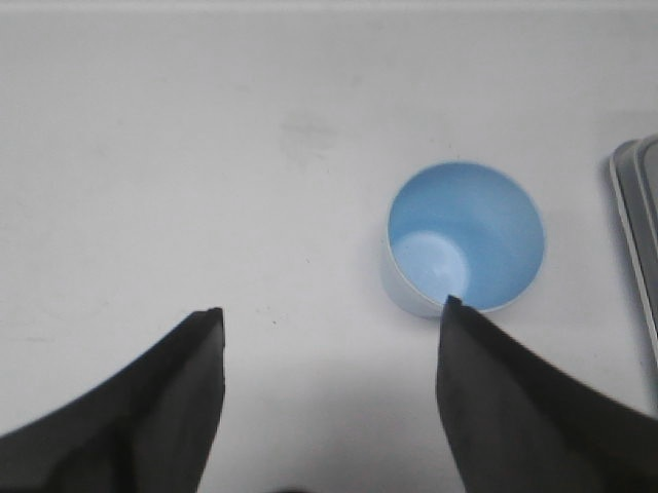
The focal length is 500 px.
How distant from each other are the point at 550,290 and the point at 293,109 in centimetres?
20.5

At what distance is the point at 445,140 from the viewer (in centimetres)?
34.7

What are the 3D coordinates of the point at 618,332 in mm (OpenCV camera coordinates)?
(173, 65, 304)

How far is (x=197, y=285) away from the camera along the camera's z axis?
303 millimetres

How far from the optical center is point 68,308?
295 mm

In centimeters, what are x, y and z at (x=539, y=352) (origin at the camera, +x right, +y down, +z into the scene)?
(12.3, 7.6, 29.9)

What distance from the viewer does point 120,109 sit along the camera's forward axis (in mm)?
343

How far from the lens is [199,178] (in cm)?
32.8

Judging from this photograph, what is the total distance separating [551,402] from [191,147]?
0.977ft

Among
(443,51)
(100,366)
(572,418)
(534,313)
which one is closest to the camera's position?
(572,418)

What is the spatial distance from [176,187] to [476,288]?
0.197 m

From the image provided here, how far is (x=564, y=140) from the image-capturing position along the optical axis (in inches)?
13.79

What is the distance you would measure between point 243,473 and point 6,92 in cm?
29.0

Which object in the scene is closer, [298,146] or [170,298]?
[170,298]

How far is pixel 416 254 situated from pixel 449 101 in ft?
0.386

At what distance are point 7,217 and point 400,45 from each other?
28.8cm

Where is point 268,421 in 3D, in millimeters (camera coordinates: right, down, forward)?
(-33, 108, 278)

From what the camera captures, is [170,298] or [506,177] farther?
[170,298]

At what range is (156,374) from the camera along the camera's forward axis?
0.085 metres

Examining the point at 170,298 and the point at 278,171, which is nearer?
the point at 170,298

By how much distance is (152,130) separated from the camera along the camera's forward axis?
1.111ft

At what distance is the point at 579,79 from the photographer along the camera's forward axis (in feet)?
1.212

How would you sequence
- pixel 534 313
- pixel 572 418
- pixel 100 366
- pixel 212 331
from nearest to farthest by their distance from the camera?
pixel 572 418 → pixel 212 331 → pixel 100 366 → pixel 534 313
